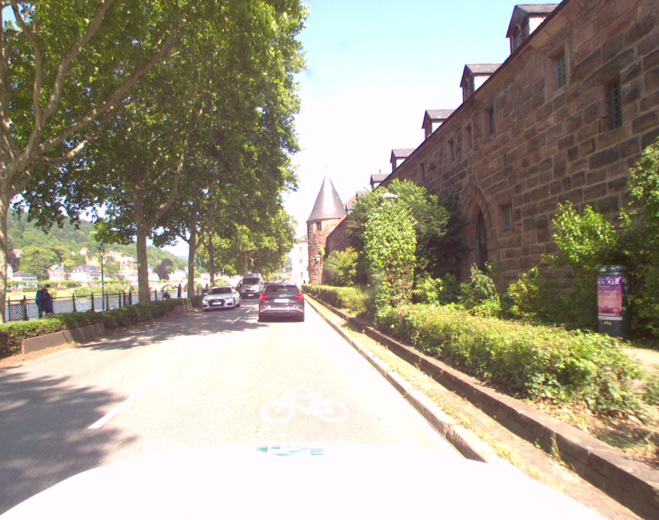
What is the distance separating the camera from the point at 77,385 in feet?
20.9

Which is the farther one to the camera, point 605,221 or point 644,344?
point 605,221

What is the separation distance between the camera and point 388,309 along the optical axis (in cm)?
1028

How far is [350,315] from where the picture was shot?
1470 cm

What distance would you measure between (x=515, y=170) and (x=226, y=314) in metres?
13.9

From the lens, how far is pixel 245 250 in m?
75.5

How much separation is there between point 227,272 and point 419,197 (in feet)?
183

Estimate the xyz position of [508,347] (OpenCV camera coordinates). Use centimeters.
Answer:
(177, 88, 457)

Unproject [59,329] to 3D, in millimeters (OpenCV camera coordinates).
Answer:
(-7461, 1876, 11226)

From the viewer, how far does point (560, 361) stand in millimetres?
4168

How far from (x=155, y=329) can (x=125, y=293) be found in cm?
1908

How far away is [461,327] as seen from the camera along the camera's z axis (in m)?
6.03

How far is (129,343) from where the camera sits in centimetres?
1151

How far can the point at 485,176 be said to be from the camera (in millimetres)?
18864

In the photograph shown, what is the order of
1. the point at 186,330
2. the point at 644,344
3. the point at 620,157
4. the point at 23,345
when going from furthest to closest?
the point at 186,330
the point at 620,157
the point at 23,345
the point at 644,344

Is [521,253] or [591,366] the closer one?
[591,366]

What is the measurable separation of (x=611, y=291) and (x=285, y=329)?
8.44 m

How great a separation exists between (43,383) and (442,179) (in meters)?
20.7

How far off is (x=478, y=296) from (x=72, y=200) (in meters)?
28.4

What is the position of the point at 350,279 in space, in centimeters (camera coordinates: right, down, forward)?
(178, 188, 4160)

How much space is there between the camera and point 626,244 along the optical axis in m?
9.26

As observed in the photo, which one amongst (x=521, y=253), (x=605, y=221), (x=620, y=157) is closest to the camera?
(x=605, y=221)

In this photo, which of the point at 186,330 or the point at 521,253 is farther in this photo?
the point at 521,253
